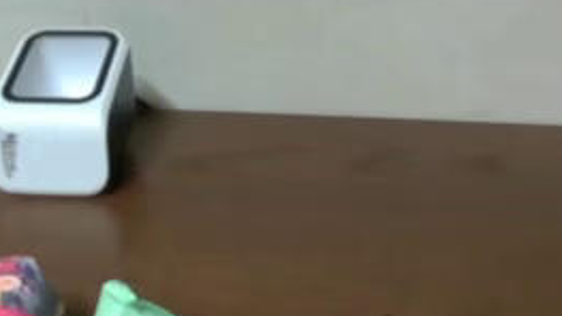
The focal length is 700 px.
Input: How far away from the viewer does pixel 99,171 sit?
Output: 47.3 cm
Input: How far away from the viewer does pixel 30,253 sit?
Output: 42.2 cm
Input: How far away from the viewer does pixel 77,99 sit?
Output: 47.2 cm
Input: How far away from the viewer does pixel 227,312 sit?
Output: 36.8 cm
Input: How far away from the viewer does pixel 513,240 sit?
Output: 42.6 cm
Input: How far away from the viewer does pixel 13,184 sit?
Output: 48.1 cm
